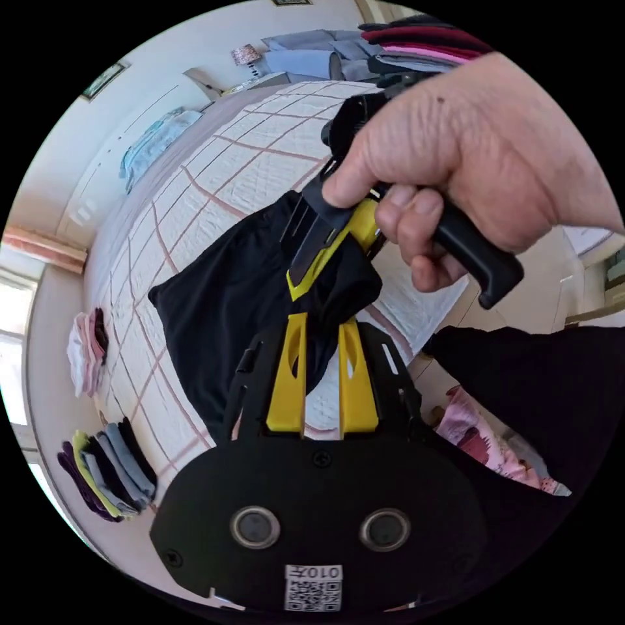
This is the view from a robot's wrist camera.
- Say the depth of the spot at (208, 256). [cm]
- 30.9 cm from the camera.
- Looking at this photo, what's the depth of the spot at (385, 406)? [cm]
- Around 6.7 cm.
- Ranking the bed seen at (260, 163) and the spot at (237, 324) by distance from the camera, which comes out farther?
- The bed seen at (260, 163) is the more distant one.
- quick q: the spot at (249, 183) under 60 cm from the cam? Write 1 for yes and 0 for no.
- 1
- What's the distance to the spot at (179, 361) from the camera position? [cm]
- Somewhere near 27.9 cm.
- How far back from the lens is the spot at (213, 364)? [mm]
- Estimated at 275 mm.
